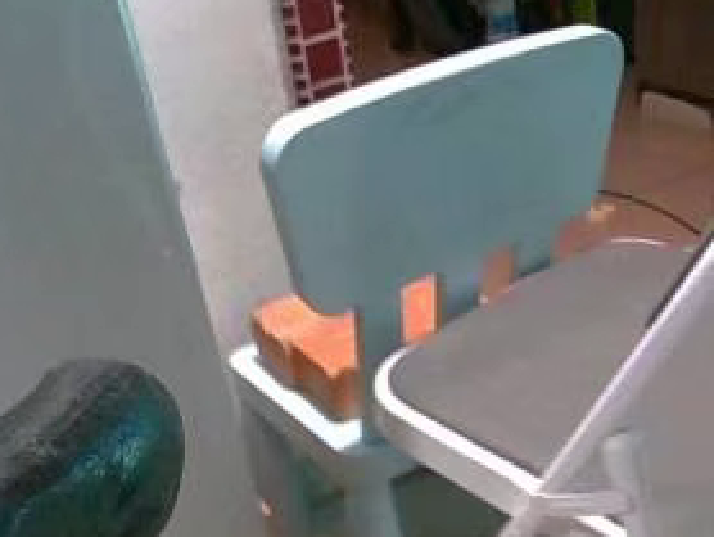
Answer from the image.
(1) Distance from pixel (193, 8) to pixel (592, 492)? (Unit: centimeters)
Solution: roughly 60.3cm
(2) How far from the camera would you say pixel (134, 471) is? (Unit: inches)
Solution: roughly 3.5in
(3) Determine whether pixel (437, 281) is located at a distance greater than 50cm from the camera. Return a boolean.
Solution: true
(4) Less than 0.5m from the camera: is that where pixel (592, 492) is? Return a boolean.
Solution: false
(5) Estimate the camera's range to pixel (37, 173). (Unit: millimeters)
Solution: roughly 614mm
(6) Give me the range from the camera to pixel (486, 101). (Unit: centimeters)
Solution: roughly 84.7cm
